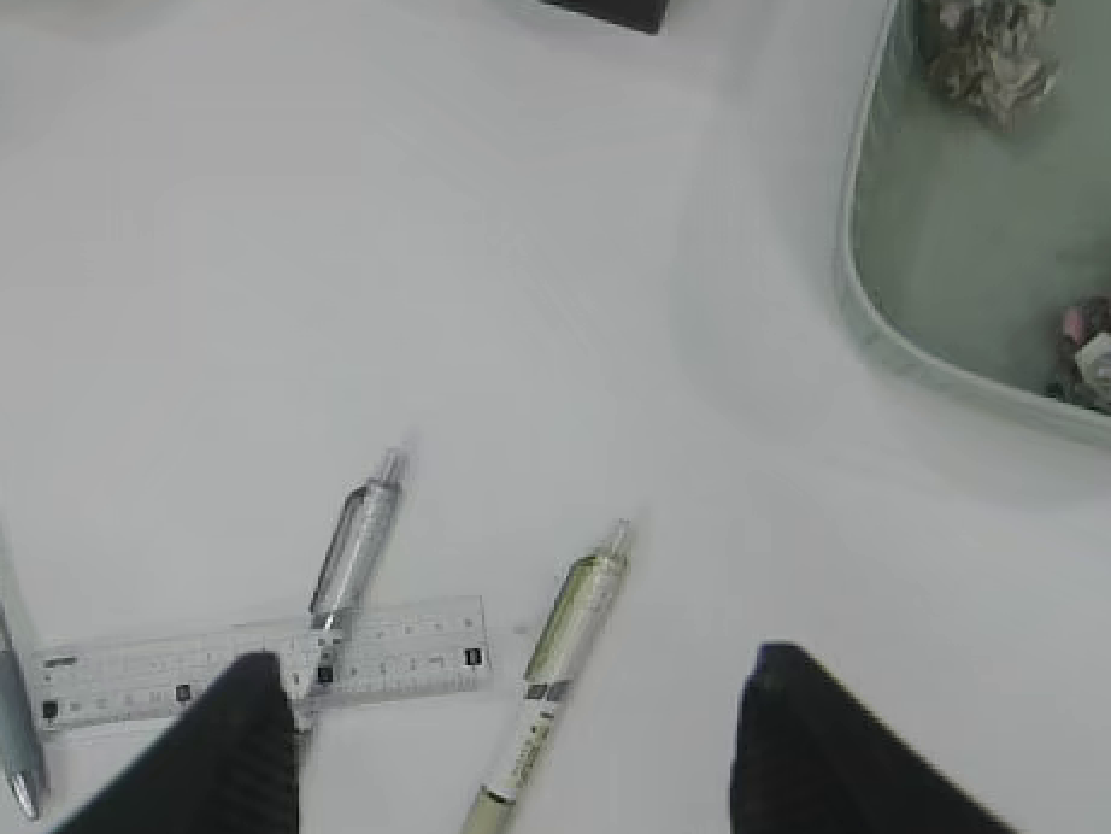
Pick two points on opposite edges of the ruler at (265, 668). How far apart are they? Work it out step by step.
Real size ≈ 15.8 cm
Edge pixels: (30, 696), (487, 643)
Size in pixels = √((487 - 30)² + (696 - 643)²) = 460 px
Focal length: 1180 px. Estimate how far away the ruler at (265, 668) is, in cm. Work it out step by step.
Depth = focal length × real size / size in pixels = 1180 × 15.8 / 460 = 40.5 cm
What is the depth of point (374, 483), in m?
0.385
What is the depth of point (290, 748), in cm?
11.6
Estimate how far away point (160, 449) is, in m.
0.405
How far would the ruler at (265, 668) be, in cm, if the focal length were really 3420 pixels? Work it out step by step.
Depth = focal length × real size / size in pixels = 3420 × 15.8 / 460 = 117.5 cm
